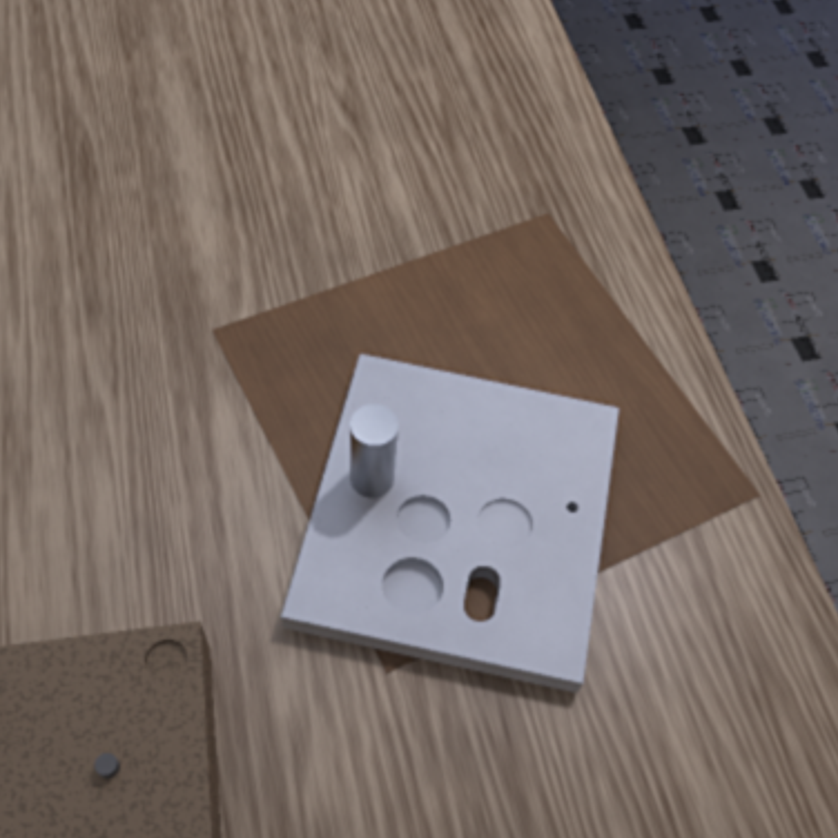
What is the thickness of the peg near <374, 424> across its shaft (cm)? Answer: 3.0
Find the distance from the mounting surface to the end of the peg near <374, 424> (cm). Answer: 7.0
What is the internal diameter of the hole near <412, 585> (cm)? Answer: 4.0
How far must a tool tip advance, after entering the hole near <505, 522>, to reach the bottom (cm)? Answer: 0.4
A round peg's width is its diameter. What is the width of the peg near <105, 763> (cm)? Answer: 1.2
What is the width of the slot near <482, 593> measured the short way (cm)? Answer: 2.2
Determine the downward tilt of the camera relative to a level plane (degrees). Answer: 57
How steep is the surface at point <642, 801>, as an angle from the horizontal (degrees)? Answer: 0
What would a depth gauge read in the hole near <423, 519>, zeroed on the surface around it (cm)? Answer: 0.7
